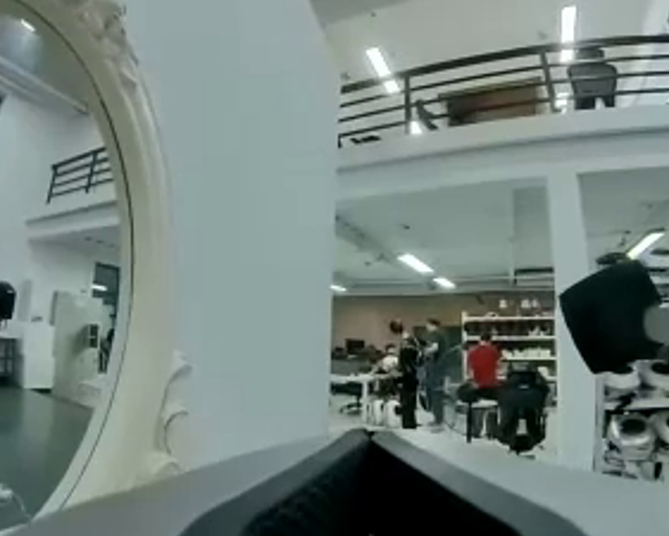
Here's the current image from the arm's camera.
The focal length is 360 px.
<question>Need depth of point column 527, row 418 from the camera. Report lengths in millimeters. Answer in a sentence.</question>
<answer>Point column 527, row 418 lies at roughly 2643 mm from the camera.</answer>
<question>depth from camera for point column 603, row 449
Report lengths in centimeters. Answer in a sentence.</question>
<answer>Looking through the camera, point column 603, row 449 is about 167.7 cm away.</answer>
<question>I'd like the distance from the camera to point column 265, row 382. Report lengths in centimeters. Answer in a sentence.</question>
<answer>The depth of point column 265, row 382 is 65.8 cm.</answer>
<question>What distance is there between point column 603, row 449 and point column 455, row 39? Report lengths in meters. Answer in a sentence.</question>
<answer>The direct distance between point column 603, row 449 and point column 455, row 39 works out to 4.002 m.</answer>
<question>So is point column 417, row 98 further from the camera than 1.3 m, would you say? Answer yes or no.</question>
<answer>Yes</answer>
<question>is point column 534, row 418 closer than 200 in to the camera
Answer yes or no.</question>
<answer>Yes</answer>
